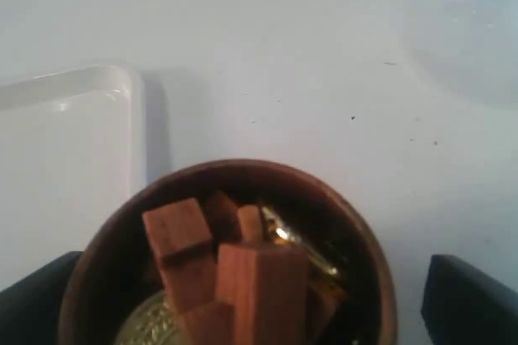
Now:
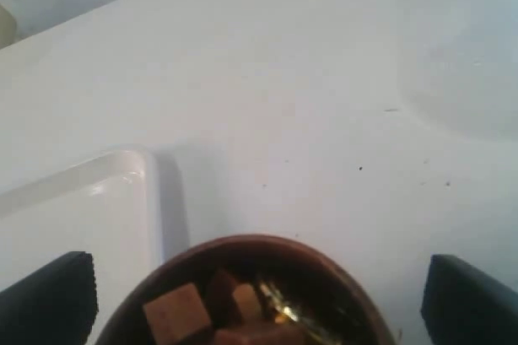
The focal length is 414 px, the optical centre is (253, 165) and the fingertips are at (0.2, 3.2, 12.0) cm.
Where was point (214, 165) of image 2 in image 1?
[203, 94]
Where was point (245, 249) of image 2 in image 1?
[247, 173]
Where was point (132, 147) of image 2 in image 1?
[118, 63]
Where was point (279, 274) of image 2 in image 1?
[278, 201]
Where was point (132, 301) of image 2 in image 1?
[128, 210]
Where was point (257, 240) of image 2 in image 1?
[262, 166]
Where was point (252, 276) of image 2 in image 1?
[252, 200]
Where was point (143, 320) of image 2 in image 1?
[140, 228]
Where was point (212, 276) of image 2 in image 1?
[208, 197]
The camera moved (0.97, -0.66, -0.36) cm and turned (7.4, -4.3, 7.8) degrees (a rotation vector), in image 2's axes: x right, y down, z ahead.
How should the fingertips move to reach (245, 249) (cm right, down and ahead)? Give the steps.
Same point in image 1: (247, 173)
Lens distortion: small
With the camera's turn undone = (247, 173) rotated by (-7.4, 4.3, -7.8) degrees = (283, 225)
Shift in x = 283 - 245 = 38 px
Pixels from centre = 283 - 253 = 30 px
Depth = (focal length * move right - pixels from centre * move ahead) / shift = (414 * 0.97 - 30 * (-0.36)) / 38 = (401.58 - (-10.8)) / 38 = 412.38 / 38 = 10.9 cm
Right of the camera = (x - centre x) * depth / focal length = (245 - 253) * 10.9 / 414 = -0.2 cm
Down from the camera = (y - centre y) * depth / focal length = (249 - 165) * 10.9 / 414 = 2.2 cm
From the fingertips = (right, down, depth) - fingertips = (-0.2, 2.2, 10.9) - (0.2, 3.2, 12.0) = (-0.4, -1.0, -1.1) cm
Between the fingers? maybe
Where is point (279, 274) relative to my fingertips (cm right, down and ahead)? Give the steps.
Same point in image 1: (278, 201)
Lens distortion: small
With the camera's turn undone = (278, 201) rotated by (-7.4, 4.3, -7.8) degrees = (319, 250)
Shift in x = 319 - 279 = 40 px
Pixels from centre = 319 - 253 = 66 px
Depth = (focal length * move right - pixels from centre * move ahead) / shift = (414 * 0.97 - 66 * (-0.36)) / 40 = (401.58 - (-23.76)) / 40 = 425.34 / 40 = 10.6 cm
Right of the camera = (x - centre x) * depth / focal length = (279 - 253) * 10.6 / 414 = 0.7 cm
Down from the camera = (y - centre y) * depth / focal length = (274 - 165) * 10.6 / 414 = 2.8 cm
From the fingertips = (right, down, depth) - fingertips = (0.7, 2.8, 10.6) - (0.2, 3.2, 12.0) = (0.5, -0.4, -1.4) cm
Between the fingers? yes
